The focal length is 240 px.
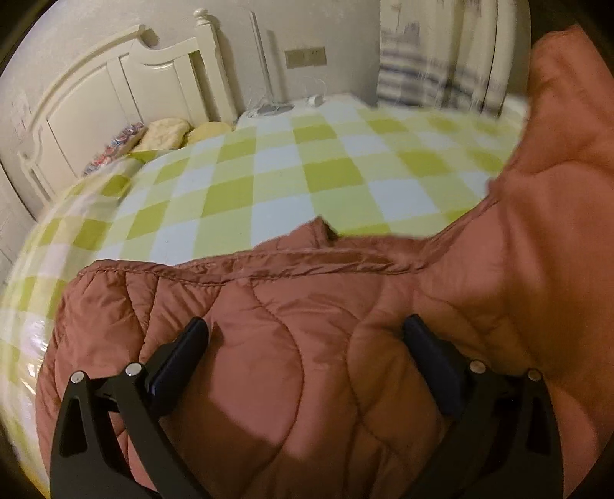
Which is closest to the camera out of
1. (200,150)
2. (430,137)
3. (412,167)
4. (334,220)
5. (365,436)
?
(365,436)

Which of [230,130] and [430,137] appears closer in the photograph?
[430,137]

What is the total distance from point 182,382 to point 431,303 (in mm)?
123

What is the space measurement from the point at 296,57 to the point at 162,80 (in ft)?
1.933

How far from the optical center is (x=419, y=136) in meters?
0.274

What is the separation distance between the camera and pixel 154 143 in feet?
2.247

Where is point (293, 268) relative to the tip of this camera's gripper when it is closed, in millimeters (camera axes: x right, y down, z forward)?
(-7, -25, 1)

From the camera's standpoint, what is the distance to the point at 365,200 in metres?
0.202

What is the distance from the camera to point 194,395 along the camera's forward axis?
0.082 meters

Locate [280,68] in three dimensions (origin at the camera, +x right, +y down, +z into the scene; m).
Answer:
(-0.109, -0.781, 0.792)

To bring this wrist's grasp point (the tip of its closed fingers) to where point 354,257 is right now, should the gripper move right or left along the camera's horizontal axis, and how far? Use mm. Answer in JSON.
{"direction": "right", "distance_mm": 28}

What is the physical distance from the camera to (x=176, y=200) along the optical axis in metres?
0.250

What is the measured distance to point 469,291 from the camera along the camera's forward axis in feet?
0.335

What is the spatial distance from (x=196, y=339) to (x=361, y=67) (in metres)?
1.167

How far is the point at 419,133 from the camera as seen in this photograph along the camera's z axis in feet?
0.919

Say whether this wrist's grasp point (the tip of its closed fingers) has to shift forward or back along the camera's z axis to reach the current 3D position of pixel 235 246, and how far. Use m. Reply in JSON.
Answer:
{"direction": "forward", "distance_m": 0.058}

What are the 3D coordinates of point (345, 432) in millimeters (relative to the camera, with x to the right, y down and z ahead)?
(15, 68, 70)

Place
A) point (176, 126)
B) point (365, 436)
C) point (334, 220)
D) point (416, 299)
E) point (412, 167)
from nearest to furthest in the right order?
point (365, 436) < point (416, 299) < point (334, 220) < point (412, 167) < point (176, 126)

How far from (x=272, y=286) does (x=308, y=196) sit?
4.49 inches

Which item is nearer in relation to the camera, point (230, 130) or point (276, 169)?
point (276, 169)

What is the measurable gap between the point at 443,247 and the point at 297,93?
1045mm

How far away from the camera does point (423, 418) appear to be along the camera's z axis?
69 mm

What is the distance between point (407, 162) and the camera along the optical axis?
0.234 m

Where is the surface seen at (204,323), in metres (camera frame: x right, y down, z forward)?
(-0.049, 0.035, 0.103)

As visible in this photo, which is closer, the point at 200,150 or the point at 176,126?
the point at 200,150

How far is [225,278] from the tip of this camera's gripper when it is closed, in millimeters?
53

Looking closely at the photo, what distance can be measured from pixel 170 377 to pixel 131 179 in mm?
396
